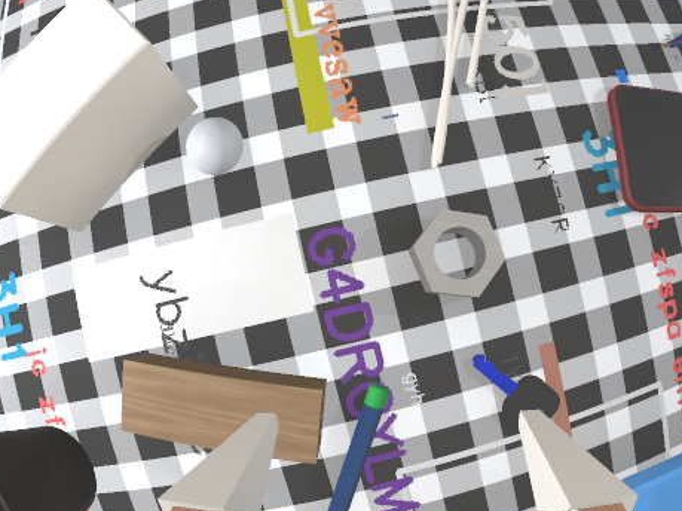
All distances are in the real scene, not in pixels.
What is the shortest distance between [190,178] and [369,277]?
107 mm

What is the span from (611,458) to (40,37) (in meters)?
0.364

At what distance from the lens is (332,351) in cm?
23.3

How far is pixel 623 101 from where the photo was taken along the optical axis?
0.234 metres

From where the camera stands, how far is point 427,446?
227 millimetres

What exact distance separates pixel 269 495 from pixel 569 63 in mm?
296

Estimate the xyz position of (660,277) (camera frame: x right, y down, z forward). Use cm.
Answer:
(18.2, 1.2, 23.1)

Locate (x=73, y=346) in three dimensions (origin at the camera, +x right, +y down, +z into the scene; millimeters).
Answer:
(-151, 49, 237)

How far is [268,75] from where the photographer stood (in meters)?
0.249

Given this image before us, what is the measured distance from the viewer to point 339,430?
0.751 ft

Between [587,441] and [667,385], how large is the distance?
61 mm

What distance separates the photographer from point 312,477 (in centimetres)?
22.7

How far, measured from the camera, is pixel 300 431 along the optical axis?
0.652 feet

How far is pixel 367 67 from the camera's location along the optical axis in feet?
0.812
